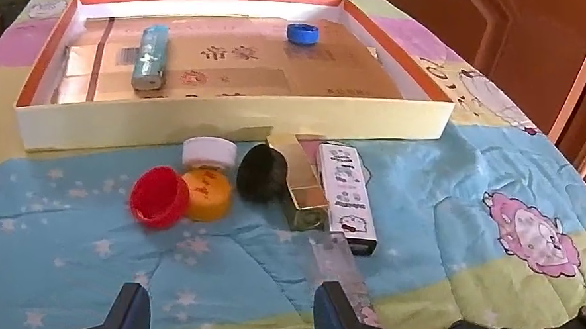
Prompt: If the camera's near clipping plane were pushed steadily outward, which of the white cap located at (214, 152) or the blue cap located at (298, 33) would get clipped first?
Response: the white cap

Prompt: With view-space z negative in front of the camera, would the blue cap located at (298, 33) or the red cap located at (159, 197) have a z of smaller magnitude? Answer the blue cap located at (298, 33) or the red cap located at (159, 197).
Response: the red cap

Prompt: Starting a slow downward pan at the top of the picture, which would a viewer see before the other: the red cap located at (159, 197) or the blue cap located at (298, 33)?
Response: the blue cap

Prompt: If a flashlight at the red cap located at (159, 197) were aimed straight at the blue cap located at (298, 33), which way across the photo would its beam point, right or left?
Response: right

